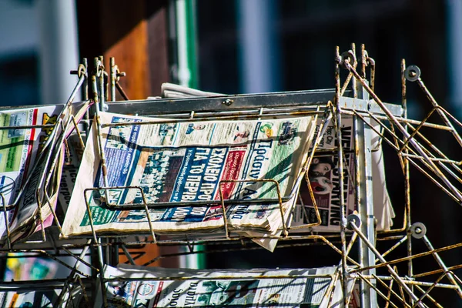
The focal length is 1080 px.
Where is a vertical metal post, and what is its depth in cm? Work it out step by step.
Location: (342, 180)
Endpoints: (337, 46), (344, 305)
Size in the image = sqrt((344 - 337)^2 + (305 - 46)^2) = 259 px
Physical size: about 39.7 cm
Distance from the camera = focal length * physical size / size in the image = 1080 * 39.7 / 259 = 165.5 cm
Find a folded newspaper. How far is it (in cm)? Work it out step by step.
Location: (189, 175)
Endpoints: (74, 189), (305, 163)
Size in the image = sqrt((305 - 74)^2 + (189 - 163)^2) = 232 px
Physical size: about 37.2 cm
Distance from the camera = focal length * physical size / size in the image = 1080 * 37.2 / 232 = 173.2 cm
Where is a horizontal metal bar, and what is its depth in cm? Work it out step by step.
Location: (222, 102)
Endpoints: (108, 109), (333, 94)
Size in the image = sqrt((333 - 108)^2 + (109 - 94)^2) = 225 px
Physical size: about 37.7 cm
Distance from the camera = focal length * physical size / size in the image = 1080 * 37.7 / 225 = 181.0 cm
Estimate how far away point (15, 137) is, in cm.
183.9
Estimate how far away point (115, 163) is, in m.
1.76
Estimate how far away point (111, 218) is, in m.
1.69
